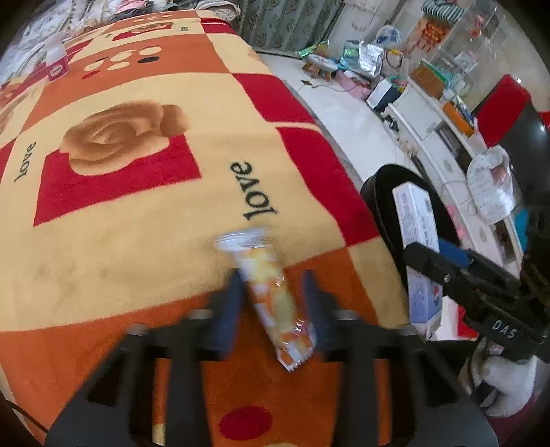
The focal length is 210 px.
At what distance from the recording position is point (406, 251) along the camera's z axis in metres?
0.127

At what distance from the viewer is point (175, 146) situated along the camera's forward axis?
6.06 inches

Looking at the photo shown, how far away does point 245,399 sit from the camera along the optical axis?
92 mm

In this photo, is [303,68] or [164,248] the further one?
[303,68]

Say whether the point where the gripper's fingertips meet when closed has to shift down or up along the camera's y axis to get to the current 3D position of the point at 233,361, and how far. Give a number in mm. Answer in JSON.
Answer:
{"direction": "down", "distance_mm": 43}

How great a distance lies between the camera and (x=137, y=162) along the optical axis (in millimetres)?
138

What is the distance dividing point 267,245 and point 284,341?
2.15 inches

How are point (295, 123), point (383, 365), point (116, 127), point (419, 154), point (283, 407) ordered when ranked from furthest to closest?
point (419, 154) → point (295, 123) → point (116, 127) → point (383, 365) → point (283, 407)

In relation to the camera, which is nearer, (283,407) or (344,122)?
(283,407)

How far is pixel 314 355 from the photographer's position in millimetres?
114

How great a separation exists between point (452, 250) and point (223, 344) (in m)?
0.199

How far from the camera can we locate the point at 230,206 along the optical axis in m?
0.144

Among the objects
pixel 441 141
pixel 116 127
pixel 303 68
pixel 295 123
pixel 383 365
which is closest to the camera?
pixel 383 365

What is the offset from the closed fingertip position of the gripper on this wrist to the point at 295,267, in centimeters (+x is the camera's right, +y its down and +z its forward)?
(1.5, -0.7, 0.5)

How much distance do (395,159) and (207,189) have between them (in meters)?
1.417

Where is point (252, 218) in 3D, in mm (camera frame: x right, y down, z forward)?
(-14, -5, 144)

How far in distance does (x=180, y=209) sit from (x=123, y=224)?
43mm

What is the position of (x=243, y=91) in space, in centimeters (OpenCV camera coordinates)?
(-3.4, -15.7, 21.4)

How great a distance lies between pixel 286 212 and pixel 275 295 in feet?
0.216

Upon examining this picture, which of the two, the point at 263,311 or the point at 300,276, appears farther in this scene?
the point at 300,276

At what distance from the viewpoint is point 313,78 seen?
141.5 cm

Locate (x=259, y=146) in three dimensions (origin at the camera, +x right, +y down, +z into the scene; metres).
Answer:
(-0.011, -0.069, 0.177)

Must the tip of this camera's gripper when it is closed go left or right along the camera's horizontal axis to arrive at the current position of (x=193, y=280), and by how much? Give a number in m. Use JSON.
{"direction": "left", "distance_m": 0.047}

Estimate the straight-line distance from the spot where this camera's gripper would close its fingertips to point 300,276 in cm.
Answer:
1.9

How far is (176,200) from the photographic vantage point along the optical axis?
5.31 inches

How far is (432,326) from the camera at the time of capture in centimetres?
11.1

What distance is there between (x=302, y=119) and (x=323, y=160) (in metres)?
0.063
